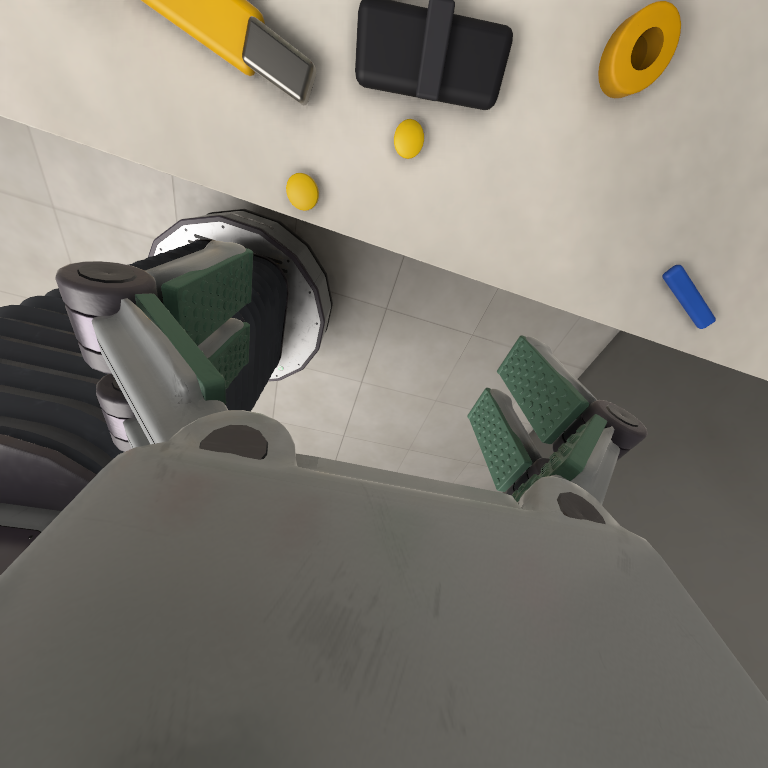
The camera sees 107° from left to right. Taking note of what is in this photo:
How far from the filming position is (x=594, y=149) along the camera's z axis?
1.015 ft

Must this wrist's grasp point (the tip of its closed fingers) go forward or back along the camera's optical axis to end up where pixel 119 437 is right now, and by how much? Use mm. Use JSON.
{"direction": "back", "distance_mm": 49}

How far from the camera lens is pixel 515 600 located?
0.104 feet

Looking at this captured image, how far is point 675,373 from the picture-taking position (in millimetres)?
1056

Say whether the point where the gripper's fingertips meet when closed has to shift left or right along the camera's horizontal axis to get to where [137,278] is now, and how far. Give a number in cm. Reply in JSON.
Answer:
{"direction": "left", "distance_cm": 5.3}

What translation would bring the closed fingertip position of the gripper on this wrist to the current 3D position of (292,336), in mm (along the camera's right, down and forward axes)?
(-333, -158, 909)

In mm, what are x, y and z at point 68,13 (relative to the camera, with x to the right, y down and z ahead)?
(-281, -330, 253)

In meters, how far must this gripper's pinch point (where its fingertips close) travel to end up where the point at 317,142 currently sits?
0.309

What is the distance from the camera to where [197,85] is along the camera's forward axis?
0.279 metres

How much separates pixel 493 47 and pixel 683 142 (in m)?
0.236

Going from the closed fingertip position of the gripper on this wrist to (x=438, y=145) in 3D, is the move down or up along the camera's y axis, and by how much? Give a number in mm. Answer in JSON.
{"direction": "up", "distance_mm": 242}

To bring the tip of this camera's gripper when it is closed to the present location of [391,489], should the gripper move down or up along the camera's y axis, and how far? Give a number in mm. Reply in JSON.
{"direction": "down", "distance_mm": 30}

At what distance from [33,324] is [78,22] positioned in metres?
0.350

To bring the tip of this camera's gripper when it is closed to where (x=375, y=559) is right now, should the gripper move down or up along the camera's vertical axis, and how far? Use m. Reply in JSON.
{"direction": "down", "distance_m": 0.035}

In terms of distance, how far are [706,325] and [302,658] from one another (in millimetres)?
635

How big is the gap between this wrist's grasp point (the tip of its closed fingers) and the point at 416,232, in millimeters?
290

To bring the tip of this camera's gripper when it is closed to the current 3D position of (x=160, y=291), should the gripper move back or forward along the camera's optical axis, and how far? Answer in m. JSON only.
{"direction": "back", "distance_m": 0.056}

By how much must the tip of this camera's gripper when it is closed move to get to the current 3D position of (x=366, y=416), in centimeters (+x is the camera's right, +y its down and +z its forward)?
(-9.9, 20.2, 149.5)

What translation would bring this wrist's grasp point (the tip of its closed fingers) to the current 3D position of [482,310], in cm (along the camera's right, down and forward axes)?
(43.6, -30.8, 112.3)

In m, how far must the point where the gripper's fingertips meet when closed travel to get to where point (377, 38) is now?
0.311
